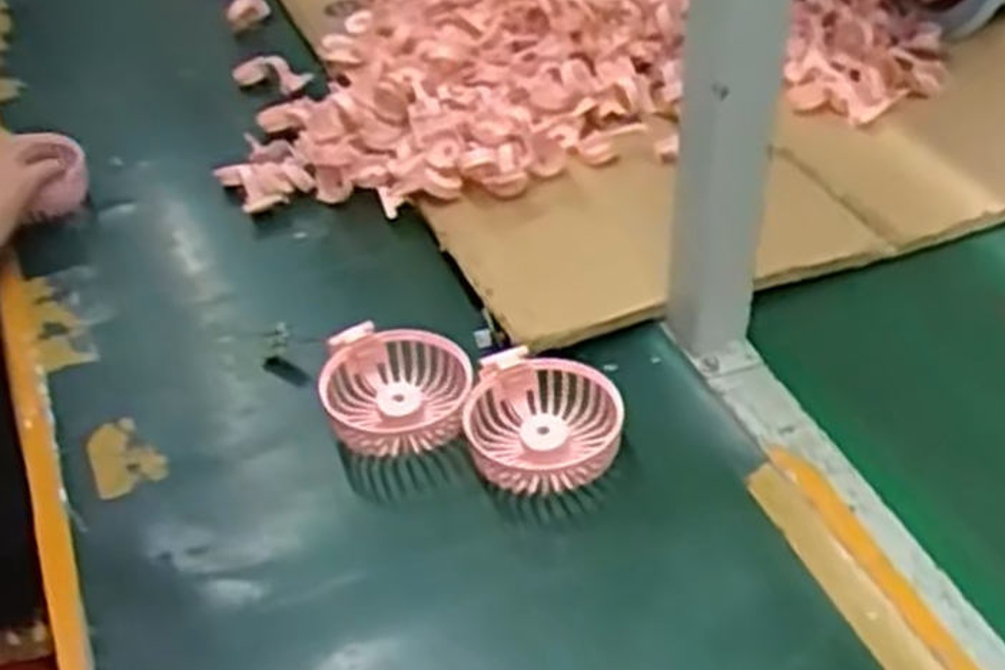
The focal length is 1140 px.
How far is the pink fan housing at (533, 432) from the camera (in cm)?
67.0
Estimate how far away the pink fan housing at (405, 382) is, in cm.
69.5
